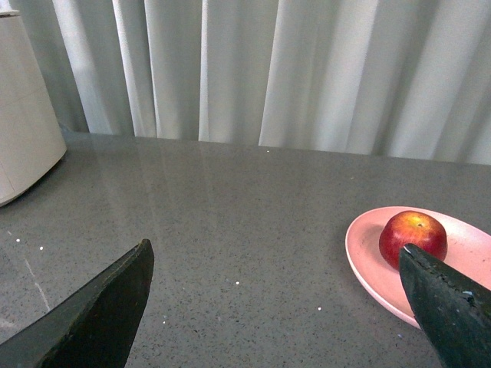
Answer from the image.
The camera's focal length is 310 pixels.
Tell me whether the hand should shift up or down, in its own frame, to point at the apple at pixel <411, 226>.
down
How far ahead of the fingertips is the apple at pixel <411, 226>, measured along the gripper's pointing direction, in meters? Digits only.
0.224
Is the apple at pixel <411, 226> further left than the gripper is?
No.
